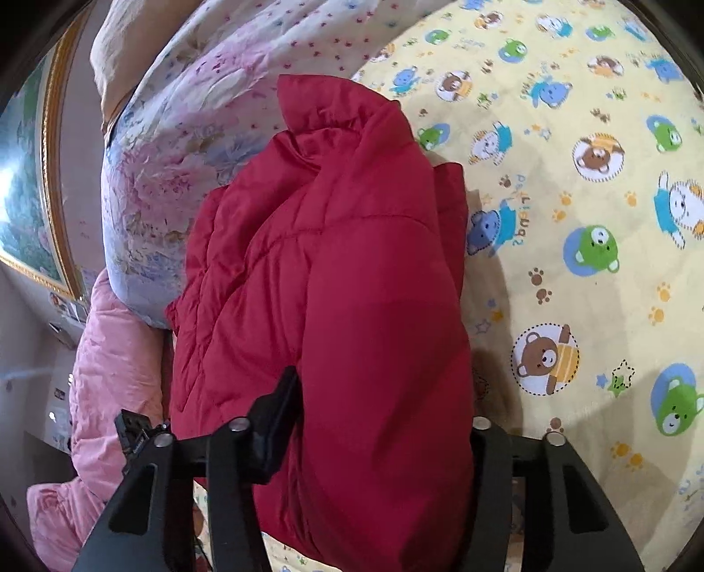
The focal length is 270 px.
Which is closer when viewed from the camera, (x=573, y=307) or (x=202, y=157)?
(x=573, y=307)

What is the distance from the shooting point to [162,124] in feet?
0.81

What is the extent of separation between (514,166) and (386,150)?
7.2cm

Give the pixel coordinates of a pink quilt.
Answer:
[110,352]

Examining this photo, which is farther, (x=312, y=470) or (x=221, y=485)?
(x=312, y=470)

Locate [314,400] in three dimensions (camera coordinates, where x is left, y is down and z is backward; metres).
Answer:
(0.014, 0.033, -0.086)

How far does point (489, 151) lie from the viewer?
131 millimetres

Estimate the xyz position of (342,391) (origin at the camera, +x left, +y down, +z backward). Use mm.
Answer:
(4, 28, -81)

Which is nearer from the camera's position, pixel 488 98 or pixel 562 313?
pixel 562 313

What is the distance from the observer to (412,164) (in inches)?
4.52

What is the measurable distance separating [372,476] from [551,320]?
9.1 cm

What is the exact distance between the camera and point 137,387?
565 mm

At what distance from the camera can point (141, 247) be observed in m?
0.43

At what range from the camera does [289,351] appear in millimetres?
132

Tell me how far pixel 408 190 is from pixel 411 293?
4.8 cm

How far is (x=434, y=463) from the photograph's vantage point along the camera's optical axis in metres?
0.06

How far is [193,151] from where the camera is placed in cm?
29.6

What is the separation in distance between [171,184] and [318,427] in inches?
17.40
